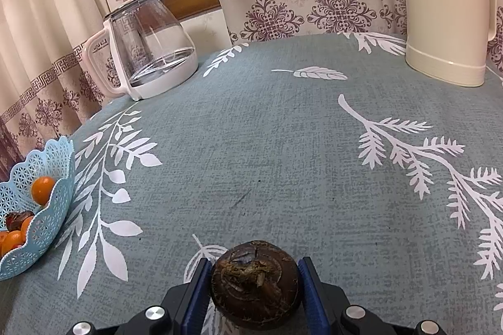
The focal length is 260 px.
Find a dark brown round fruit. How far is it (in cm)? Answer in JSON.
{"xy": [253, 289], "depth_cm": 9.7}
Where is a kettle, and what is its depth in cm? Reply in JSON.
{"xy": [152, 52], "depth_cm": 38.1}
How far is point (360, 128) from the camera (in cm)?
19.2
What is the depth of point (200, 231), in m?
0.168
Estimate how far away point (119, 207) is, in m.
0.209
